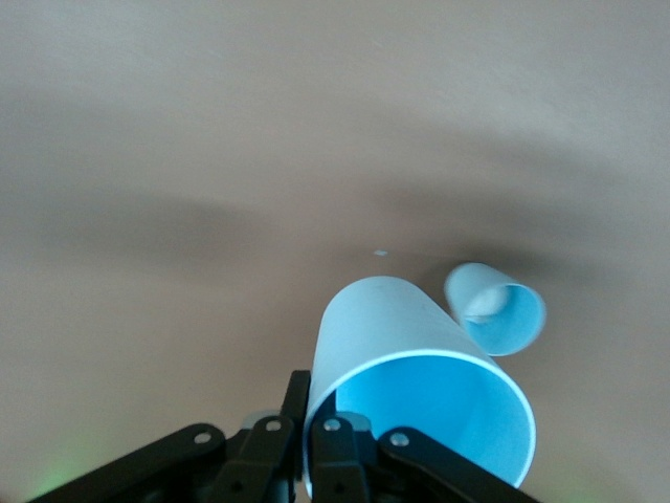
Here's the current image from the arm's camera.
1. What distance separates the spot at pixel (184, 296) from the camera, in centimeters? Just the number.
43.3
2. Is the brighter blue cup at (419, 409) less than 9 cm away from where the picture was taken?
No
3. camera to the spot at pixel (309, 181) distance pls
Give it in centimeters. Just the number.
40.1
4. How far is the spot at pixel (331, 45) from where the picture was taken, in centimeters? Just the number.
36.1
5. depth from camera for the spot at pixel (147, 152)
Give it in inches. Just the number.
15.0
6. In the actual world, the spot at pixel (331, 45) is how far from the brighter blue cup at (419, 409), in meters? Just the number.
0.317
